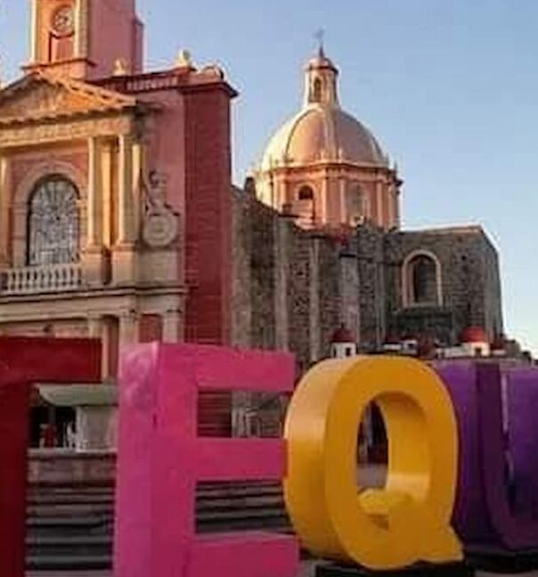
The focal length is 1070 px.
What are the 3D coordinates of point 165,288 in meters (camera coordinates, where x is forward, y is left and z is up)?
(27.08, 2.62, 0.01)

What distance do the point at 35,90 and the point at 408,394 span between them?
2232 centimetres

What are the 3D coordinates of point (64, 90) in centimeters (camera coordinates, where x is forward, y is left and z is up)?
(2926, 562, 545)

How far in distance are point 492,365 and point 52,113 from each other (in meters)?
20.6

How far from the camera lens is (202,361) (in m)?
8.46

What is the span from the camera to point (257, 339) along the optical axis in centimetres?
3240

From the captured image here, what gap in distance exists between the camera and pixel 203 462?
8.31 metres

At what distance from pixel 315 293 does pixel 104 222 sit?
10.8m

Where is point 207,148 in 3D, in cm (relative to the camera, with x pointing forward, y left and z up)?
(2764, 160, 363)

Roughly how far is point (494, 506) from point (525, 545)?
1.76 ft

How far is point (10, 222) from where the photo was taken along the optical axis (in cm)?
2959

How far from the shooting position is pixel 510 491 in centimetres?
1101

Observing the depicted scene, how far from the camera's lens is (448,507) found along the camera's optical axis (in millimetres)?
9785

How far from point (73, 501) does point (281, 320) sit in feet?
72.9

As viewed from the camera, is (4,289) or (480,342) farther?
(480,342)

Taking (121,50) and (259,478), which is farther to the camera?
(121,50)

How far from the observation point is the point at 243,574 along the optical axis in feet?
27.4

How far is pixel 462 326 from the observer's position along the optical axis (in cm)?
4215

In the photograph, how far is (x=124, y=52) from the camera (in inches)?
1302

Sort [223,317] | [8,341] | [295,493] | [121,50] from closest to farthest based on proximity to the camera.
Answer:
1. [8,341]
2. [295,493]
3. [223,317]
4. [121,50]

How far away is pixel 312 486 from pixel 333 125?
43.0 meters

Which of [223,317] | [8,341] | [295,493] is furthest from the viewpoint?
[223,317]

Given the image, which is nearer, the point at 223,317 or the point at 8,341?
the point at 8,341
